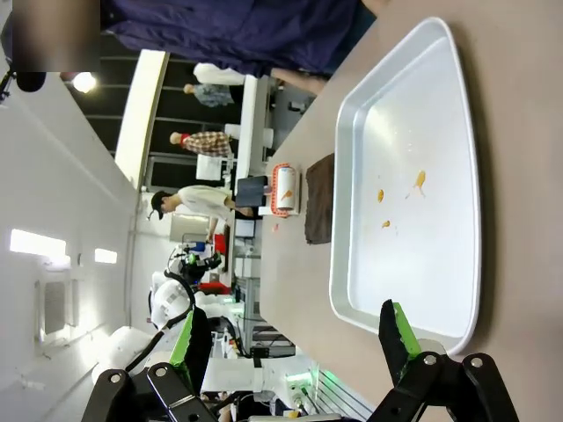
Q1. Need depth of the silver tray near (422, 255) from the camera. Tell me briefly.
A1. Close to 0.33m.

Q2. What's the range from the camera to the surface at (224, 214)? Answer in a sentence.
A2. I'd estimate 2.62m.

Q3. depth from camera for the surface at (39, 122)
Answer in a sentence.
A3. That's 2.05m.

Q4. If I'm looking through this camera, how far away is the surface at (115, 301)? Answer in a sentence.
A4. It's 4.46m away.

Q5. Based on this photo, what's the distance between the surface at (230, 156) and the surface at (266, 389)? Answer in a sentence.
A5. I'd say 4.02m.

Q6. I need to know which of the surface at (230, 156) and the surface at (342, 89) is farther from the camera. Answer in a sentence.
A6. My answer is the surface at (230, 156).

